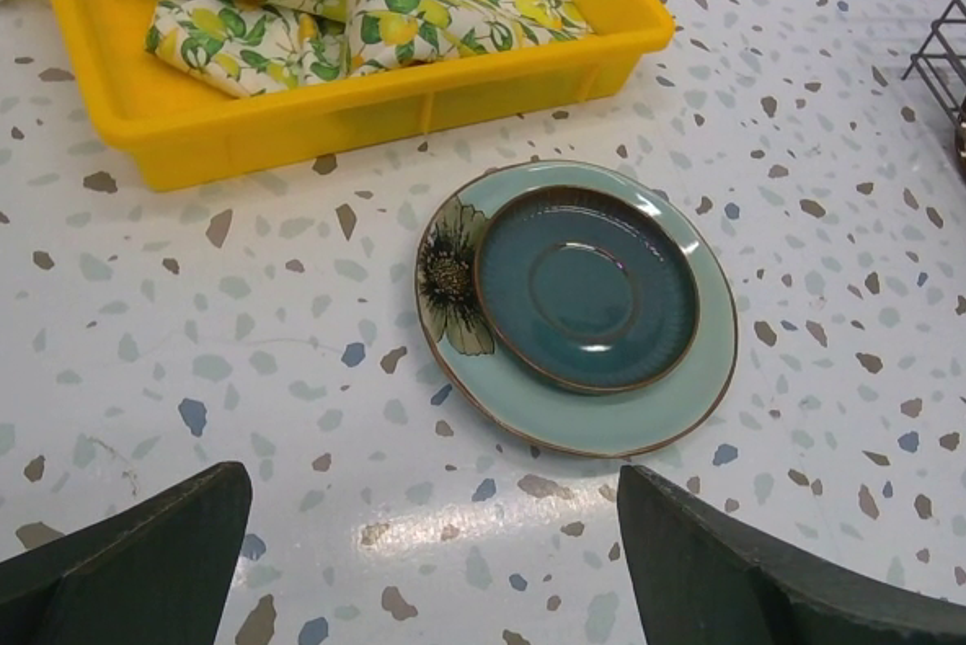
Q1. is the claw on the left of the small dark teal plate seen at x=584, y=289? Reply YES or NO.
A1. YES

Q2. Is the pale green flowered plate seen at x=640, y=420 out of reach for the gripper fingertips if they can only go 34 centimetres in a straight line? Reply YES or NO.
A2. NO

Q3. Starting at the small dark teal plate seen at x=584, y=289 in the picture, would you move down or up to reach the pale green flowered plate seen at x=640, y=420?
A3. down

